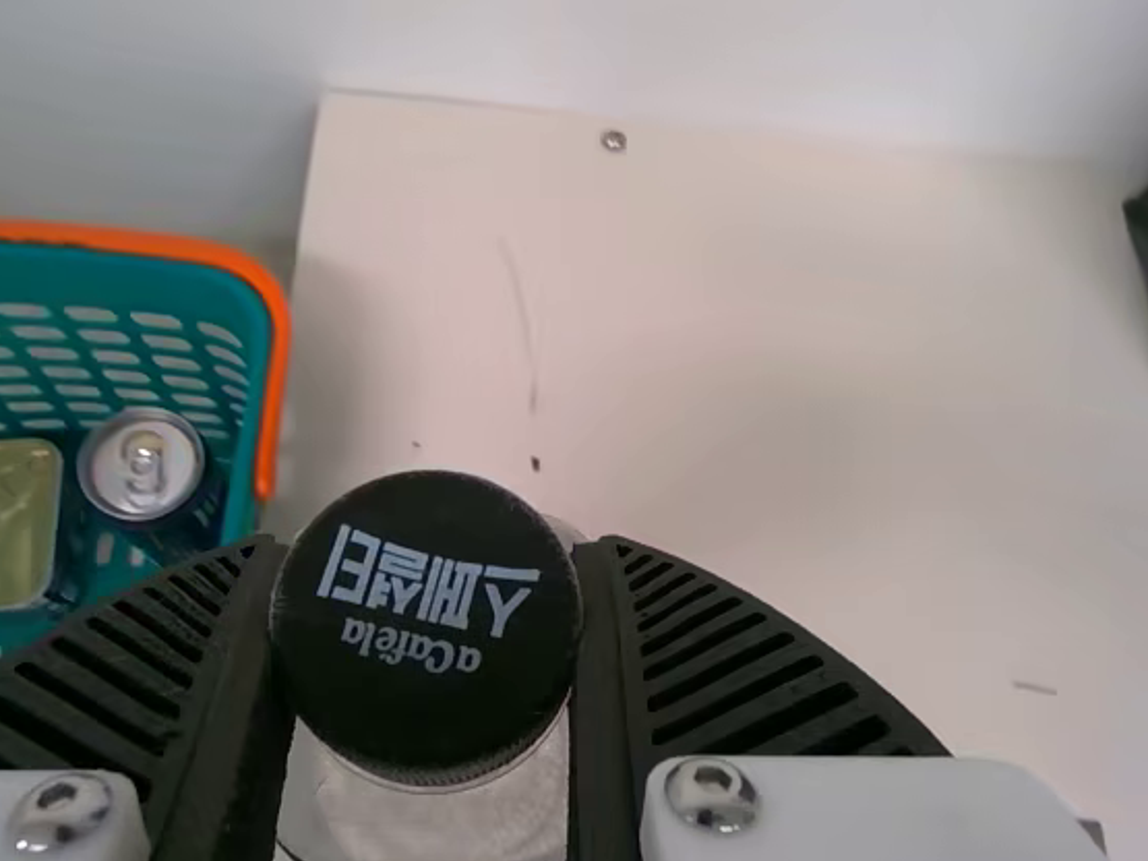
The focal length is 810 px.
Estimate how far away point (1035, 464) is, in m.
0.416
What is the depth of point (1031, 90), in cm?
44.5
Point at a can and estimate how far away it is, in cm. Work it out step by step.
Position in the image: (147, 477)
Edge pixels: (106, 519), (205, 453)
Apparent size = sqrt((205 - 106)^2 + (519 - 453)^2) = 119 px
Real size: about 5.2 cm
Distance = focal length * real size / apparent size = 810 * 5.2 / 119 = 35.4 cm
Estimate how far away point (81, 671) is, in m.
0.089
